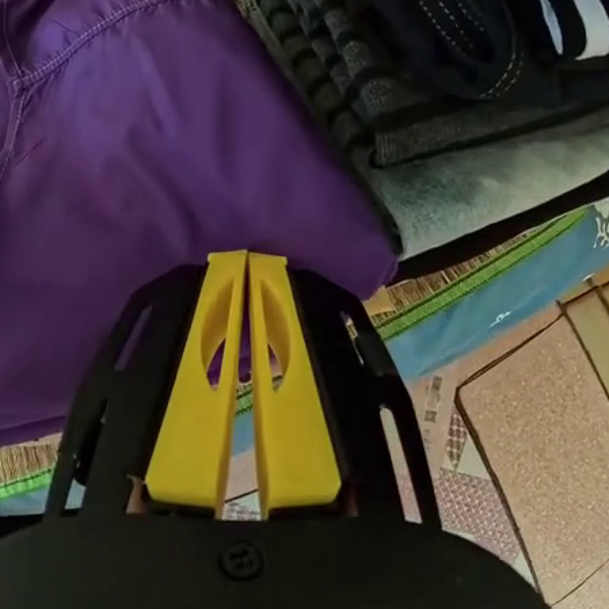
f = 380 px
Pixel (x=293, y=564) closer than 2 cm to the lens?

no

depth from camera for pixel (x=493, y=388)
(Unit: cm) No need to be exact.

I'd say 92 cm.

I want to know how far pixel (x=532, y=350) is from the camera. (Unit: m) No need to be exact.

Approximately 0.93 m.

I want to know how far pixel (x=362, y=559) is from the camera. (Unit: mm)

Maybe 49 mm.

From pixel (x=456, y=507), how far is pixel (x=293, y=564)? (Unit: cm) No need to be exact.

That's roughly 103 cm.

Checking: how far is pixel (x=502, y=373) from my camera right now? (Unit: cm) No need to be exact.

Around 93 cm.

